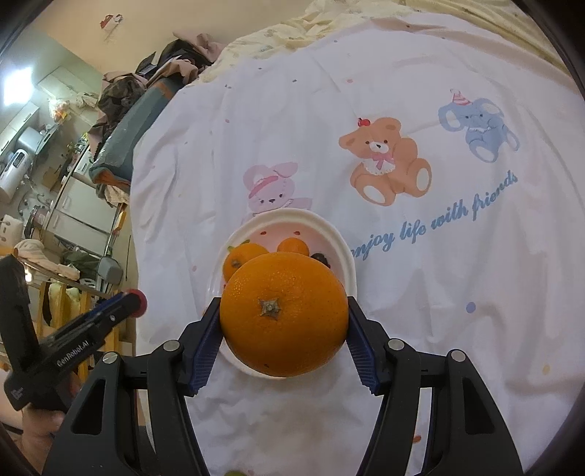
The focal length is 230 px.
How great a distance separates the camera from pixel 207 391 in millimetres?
249

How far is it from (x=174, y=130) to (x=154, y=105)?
210 mm

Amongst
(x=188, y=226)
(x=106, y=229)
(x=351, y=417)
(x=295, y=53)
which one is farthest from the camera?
(x=106, y=229)

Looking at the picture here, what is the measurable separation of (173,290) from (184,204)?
0.552 feet

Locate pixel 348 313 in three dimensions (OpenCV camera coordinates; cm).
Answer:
(3.0, 3.2, 9.7)

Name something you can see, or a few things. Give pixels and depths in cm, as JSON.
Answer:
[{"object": "plate", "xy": [344, 244], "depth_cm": 22.0}]

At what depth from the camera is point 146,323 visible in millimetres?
318

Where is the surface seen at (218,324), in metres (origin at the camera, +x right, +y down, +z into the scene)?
(-0.030, 0.037, 0.094)

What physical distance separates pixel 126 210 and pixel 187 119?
82.28 inches

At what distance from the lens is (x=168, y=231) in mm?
396

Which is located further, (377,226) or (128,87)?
(128,87)

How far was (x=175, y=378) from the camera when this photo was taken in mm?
58

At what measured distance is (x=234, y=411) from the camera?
224mm

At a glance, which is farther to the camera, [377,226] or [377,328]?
[377,226]

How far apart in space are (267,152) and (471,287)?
34.6 centimetres

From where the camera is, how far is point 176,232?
38.4cm

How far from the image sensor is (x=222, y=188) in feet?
1.194

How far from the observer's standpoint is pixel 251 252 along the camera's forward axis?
25.5 cm
